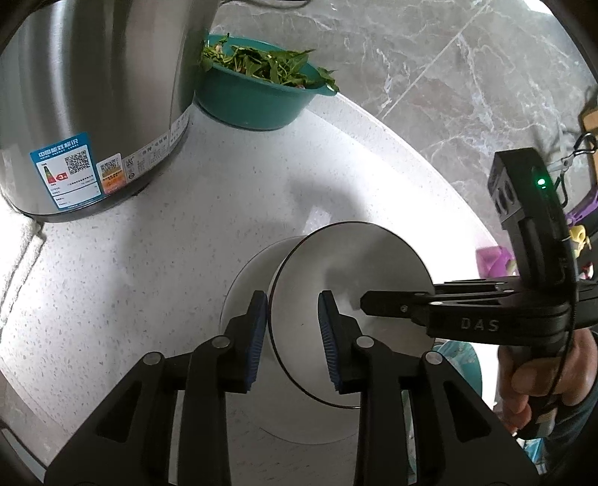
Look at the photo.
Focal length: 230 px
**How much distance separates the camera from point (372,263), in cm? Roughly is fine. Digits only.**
18

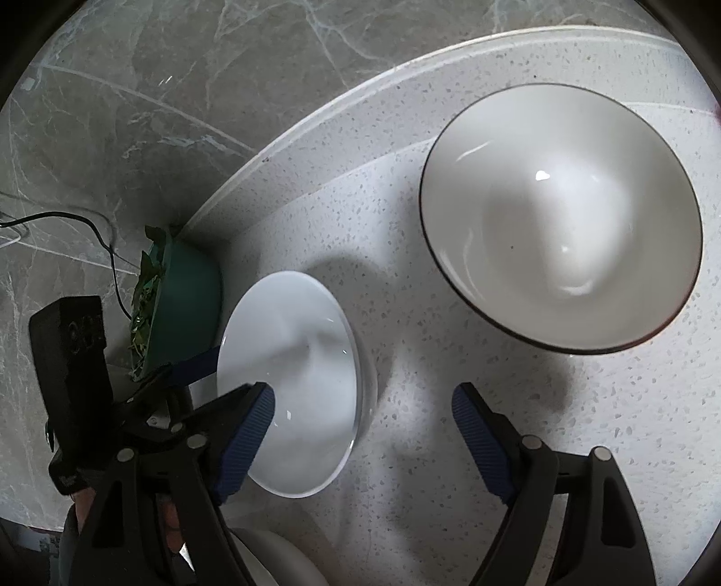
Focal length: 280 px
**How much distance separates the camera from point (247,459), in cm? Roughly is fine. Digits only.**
8

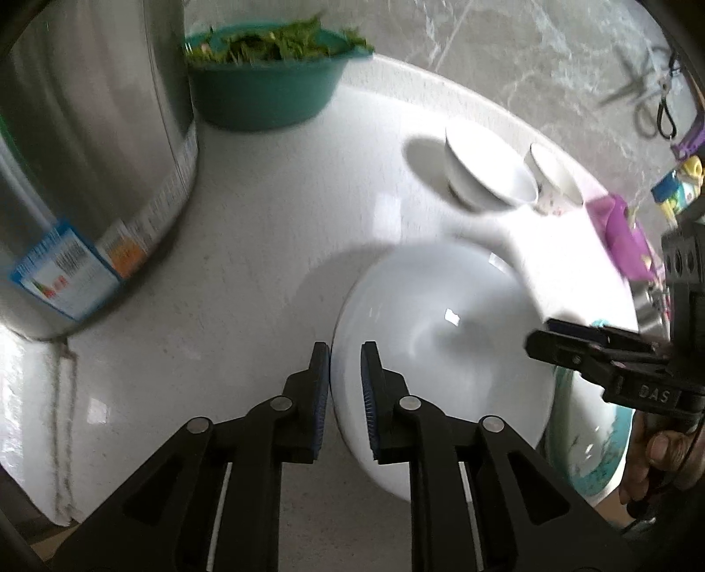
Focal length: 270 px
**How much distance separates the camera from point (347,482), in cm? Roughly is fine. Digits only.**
14

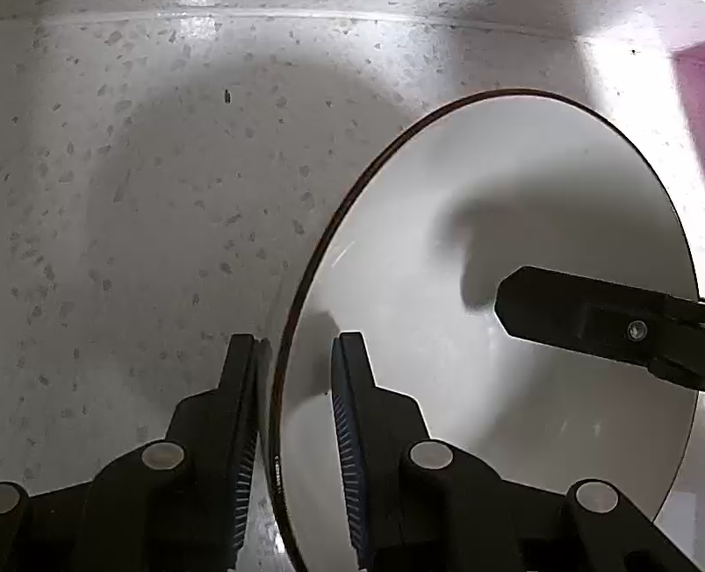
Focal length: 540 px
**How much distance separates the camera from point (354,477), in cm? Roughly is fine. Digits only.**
8

